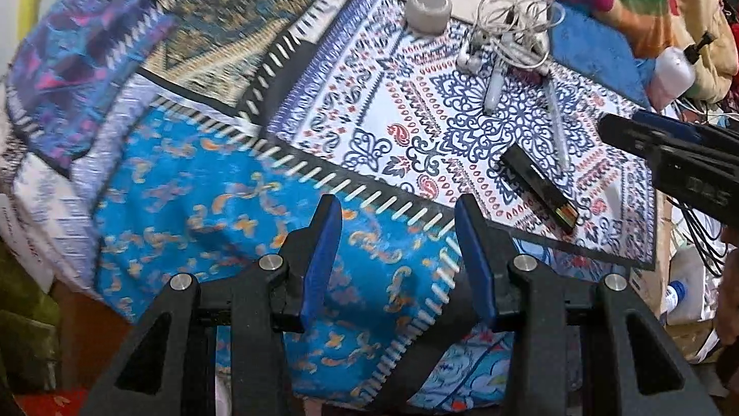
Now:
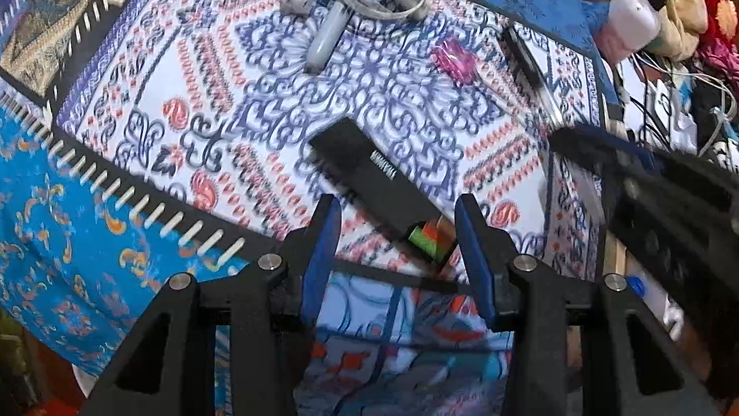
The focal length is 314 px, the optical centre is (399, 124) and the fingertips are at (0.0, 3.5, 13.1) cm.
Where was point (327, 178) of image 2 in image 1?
[505, 180]
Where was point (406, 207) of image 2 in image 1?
[553, 196]
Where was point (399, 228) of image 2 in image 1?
[550, 207]
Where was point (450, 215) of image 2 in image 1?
[572, 204]
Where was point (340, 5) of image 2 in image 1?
[500, 71]
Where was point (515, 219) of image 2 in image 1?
[604, 209]
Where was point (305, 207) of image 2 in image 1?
[495, 197]
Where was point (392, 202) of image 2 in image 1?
[547, 194]
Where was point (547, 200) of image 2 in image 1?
[621, 199]
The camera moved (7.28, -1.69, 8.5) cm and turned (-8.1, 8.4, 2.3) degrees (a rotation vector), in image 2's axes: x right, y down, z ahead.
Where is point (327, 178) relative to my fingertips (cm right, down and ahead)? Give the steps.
Match in image 1: (505, 180)
Lens distortion: too large to triangulate
Depth by eye ≈ 12.9 cm
Right of the camera ≈ -3.1 cm
Down from the camera ≈ 2.3 cm
From the fingertips = (right, down, depth) - fingertips = (-3.1, 2.3, 12.9) - (0.0, 3.5, 13.1) = (-3.1, -1.2, -0.2) cm
Between the fingers? maybe
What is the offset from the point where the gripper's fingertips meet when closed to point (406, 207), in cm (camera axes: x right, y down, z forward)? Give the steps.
Match in image 1: (553, 196)
Lens distortion: too large to triangulate
Depth by eye ≈ 12.6 cm
Right of the camera = (x - centre x) · depth / focal length = (406 - 399) · 12.6 / 314 = 0.3 cm
Down from the camera = (y - centre y) · depth / focal length = (207 - 124) · 12.6 / 314 = 3.3 cm
From the fingertips = (right, down, depth) - fingertips = (0.3, 3.3, 12.6) - (0.0, 3.5, 13.1) = (0.3, -0.2, -0.5) cm
Between the fingers? yes
